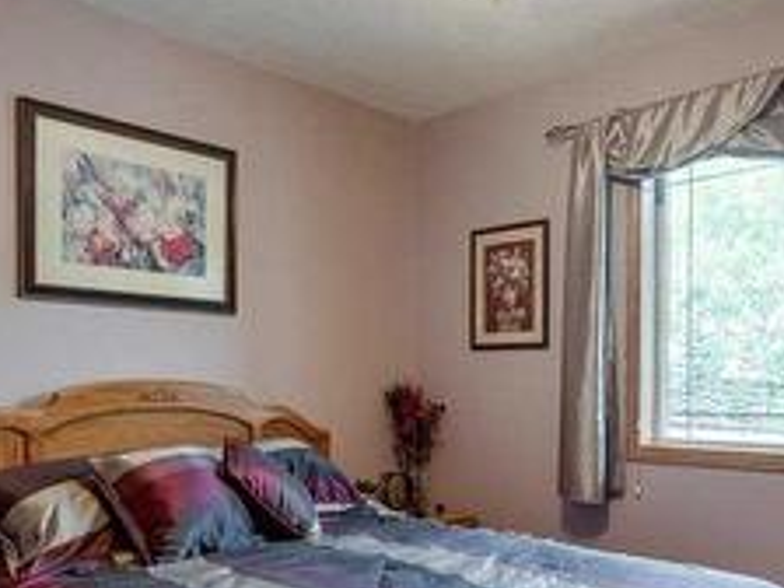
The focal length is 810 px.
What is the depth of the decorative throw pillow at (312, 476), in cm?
308.2
